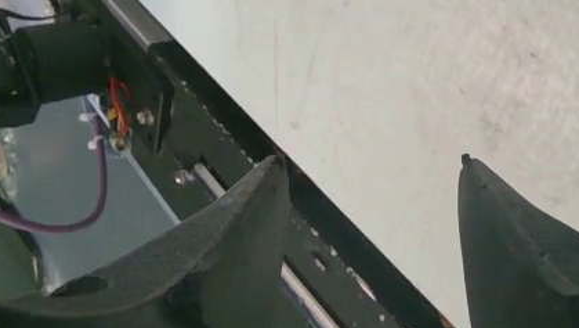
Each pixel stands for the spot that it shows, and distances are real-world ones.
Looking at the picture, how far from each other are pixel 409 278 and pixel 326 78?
0.115 metres

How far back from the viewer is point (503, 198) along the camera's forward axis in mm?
110

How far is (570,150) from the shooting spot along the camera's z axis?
219mm

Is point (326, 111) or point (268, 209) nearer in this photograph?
point (268, 209)

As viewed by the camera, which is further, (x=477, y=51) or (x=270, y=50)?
(x=270, y=50)

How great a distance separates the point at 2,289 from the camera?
3.340 ft

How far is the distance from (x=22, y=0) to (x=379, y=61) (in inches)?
20.82

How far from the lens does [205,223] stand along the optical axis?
0.106 metres

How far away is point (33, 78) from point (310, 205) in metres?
0.245

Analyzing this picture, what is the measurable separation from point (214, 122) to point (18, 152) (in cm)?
55.3

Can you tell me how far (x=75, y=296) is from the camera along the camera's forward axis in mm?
73

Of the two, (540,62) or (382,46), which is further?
(382,46)

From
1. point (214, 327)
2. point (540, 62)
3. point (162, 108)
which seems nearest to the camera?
point (214, 327)

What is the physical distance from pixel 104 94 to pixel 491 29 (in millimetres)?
379

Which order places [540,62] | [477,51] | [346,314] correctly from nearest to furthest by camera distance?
[540,62]
[477,51]
[346,314]

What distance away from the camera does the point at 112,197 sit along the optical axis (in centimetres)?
62.4

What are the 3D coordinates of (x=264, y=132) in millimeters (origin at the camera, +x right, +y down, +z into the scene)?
(-15, -21, 392)

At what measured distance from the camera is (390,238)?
319mm

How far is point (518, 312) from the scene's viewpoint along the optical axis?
0.086 metres

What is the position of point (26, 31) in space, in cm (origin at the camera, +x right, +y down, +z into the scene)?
(-19.8, -10.2, 47.7)

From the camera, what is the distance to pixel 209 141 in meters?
0.442

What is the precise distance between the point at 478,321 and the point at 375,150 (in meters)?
0.193

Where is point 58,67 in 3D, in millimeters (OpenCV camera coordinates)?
(-174, -75, 480)
